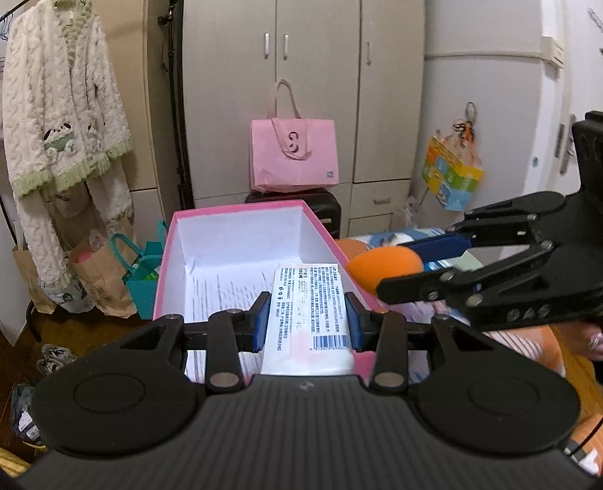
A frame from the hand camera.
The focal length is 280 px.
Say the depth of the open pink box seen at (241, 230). 0.436 m
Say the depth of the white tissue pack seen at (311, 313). 0.135 m
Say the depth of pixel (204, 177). 1.057 m
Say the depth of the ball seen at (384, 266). 0.176 m
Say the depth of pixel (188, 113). 0.917 m
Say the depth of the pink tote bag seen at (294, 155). 1.004 m
